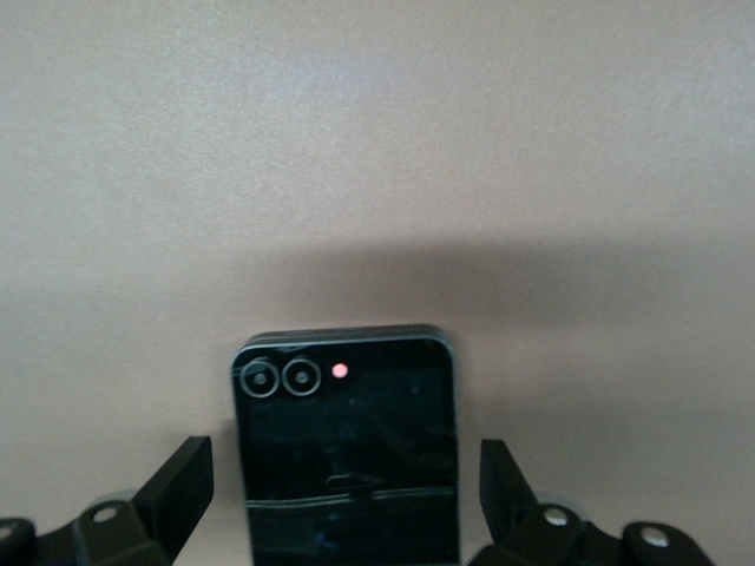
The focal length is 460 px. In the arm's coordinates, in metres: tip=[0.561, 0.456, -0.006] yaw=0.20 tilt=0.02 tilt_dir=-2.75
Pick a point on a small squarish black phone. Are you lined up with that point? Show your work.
Small squarish black phone: pixel (345, 454)
Going straight down, the gripper lands at: (350, 450)
Error right in the picture ≈ 0.000 m
Error up in the picture ≈ 0.008 m
Picture right, in the arm's axes = (cos(yaw), sin(yaw)) = (cos(0.20), sin(0.20)) = (0.980, 0.199)
Picture up, in the arm's axes = (-sin(yaw), cos(yaw)) = (-0.199, 0.980)
Move = error right × picture right + error up × picture up = 0.000 × (0.980, 0.199) + 0.008 × (-0.199, 0.980) = (-0.002, 0.008) m
Target = tip + move = (0.561, 0.456) + (-0.002, 0.008) = (0.559, 0.464) m
Distance to move = √((-0.002)² + 0.008²) = 0.008 m
Lined up (within 0.02 m)? 0.008 < 0.02, so yes
